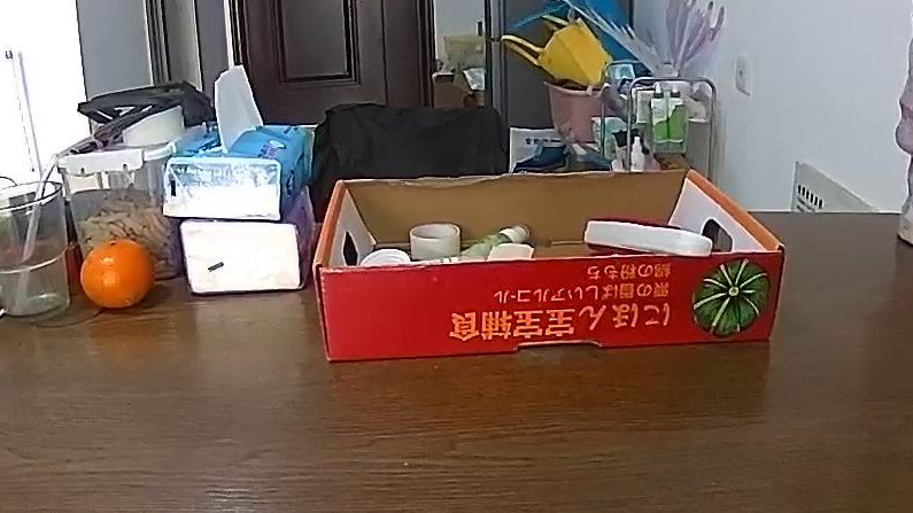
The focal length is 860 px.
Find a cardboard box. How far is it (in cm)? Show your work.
Location: (571, 293)
Opposite edges: (316, 272), (783, 254)
Size in the image = √((783 - 316)² + (272 - 254)²) = 467 px
Physical size ≈ 32.4 cm
Distance from the camera = focal length × physical size / size in the image = 860 × 32.4 / 467 = 59.7 cm
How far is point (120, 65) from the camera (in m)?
3.09
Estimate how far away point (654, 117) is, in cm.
212.5
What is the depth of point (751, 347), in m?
0.60
